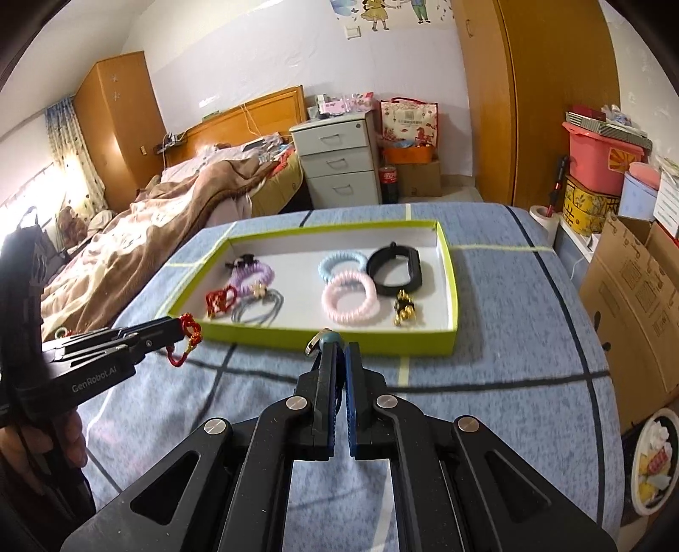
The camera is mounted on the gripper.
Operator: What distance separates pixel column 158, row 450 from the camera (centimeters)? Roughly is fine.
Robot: about 15 centimeters
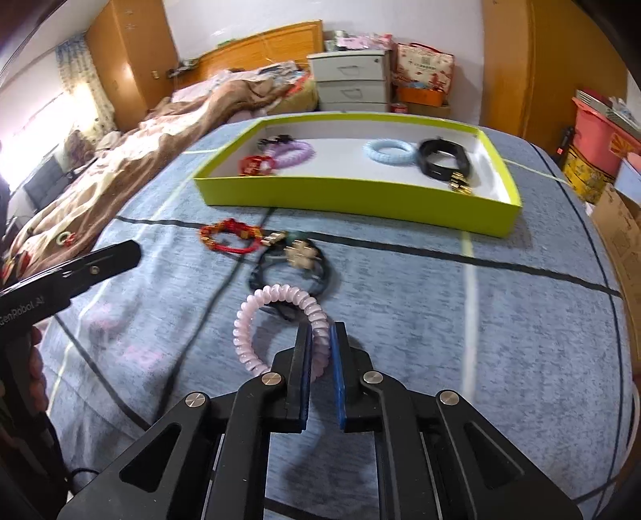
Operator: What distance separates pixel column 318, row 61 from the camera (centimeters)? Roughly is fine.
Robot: about 92 centimeters
